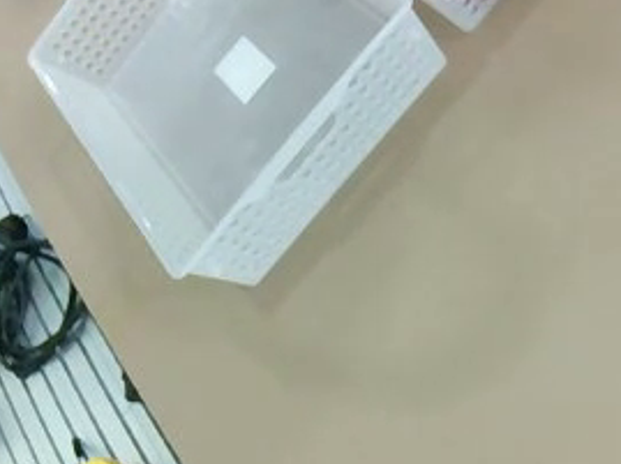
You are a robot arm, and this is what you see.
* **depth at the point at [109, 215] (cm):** 65
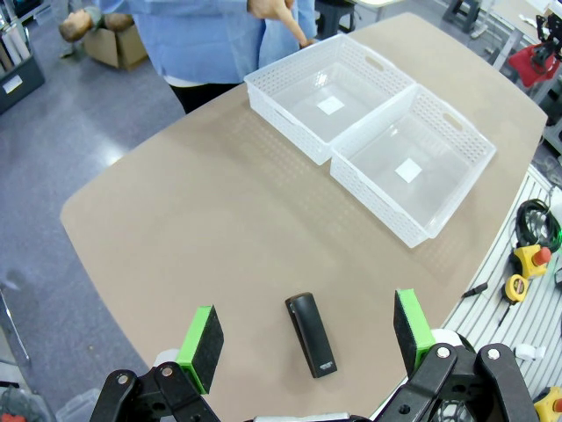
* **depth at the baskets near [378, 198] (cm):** 48
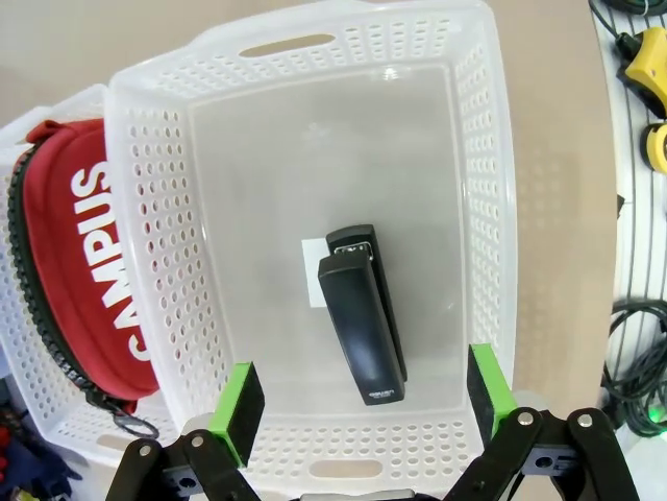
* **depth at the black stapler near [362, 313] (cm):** 21
